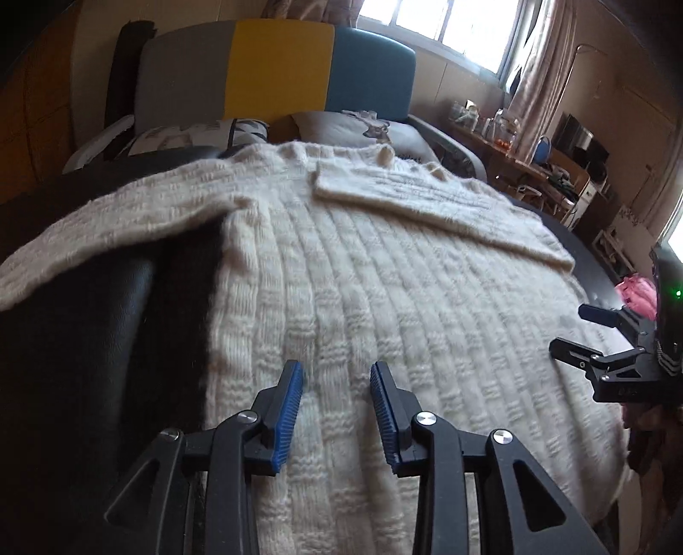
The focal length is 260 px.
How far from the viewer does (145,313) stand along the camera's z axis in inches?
5.55

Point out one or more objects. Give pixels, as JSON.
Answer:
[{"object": "multicoloured headboard", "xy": [277, 68]}, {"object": "sweater", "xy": [597, 337]}]

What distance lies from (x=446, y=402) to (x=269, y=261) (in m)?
0.134

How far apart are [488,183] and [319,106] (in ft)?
2.907

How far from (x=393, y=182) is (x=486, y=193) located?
0.722ft

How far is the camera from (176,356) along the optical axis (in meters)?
0.125

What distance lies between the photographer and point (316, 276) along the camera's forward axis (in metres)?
0.164

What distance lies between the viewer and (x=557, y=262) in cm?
28.1

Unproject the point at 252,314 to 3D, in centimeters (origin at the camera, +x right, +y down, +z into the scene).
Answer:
(-4.4, 0.9, 13.3)

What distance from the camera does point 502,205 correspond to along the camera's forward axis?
34.1cm

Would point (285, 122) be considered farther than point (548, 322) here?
Yes

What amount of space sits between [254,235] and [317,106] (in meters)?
0.931

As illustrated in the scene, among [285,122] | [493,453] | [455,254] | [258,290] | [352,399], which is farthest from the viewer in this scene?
[285,122]

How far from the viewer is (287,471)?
0.090m

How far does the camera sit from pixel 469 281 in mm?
202

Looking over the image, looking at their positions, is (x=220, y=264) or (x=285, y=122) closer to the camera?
(x=220, y=264)

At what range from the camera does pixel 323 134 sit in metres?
0.714

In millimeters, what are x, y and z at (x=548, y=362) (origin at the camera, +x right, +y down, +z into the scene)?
(176, 53, 159)
